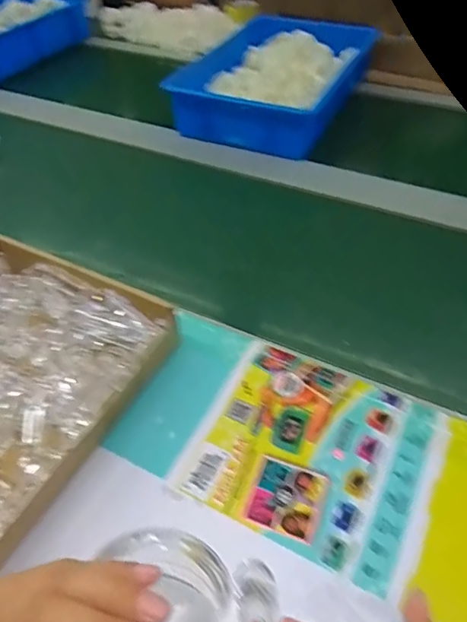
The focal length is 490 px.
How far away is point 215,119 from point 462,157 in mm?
662

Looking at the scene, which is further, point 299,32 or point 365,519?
point 299,32

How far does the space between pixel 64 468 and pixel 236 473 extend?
149 millimetres

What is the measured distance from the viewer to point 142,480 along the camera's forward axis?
437 millimetres

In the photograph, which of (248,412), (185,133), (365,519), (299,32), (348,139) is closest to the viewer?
(365,519)

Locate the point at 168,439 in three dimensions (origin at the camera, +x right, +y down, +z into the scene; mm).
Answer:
(-62, 121, 461)

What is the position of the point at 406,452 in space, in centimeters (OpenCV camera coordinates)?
(15.9, 13.0, 44.7)

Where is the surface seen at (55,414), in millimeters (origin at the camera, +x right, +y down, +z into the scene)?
(-165, 96, 450)

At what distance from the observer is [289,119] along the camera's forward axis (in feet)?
2.518

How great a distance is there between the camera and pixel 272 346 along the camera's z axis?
53.5 cm

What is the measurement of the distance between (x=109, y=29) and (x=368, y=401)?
133.1 centimetres

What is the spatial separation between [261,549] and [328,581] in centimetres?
5.7

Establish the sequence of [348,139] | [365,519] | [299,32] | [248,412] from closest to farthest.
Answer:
1. [365,519]
2. [248,412]
3. [299,32]
4. [348,139]

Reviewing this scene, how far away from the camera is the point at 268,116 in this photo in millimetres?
780

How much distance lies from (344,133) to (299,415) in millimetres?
863

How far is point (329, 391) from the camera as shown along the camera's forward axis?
19.34 inches

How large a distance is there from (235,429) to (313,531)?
114 millimetres

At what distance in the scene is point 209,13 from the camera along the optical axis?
1.261 metres

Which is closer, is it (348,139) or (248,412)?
(248,412)

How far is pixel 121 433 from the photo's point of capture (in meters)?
0.462

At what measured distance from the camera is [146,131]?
3.037ft

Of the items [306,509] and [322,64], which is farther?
[322,64]

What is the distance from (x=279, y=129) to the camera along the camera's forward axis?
2.599ft
